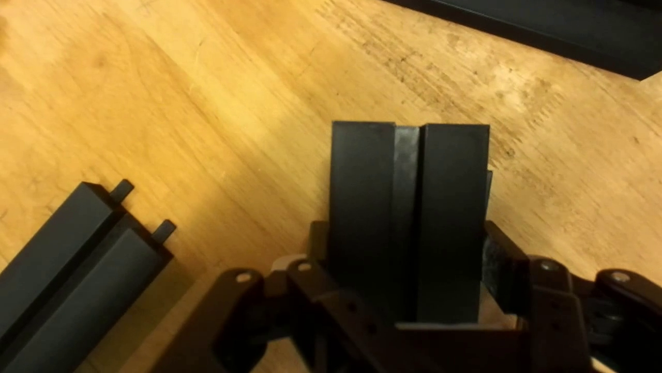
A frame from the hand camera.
Q1. hey which is further back, the spot at (418, 135) or the spot at (631, 141)
Answer in JSON.
A1. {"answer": "spot at (631, 141)"}

Q2. Where along the depth axis is the spot at (382, 228), counting from the camera in inches? Answer in JSON.
A2. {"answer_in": 6}

Q3. Is the gap between the camera and the spot at (395, 267) smaller than 3 inches? Answer in JSON.
A3. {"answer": false}

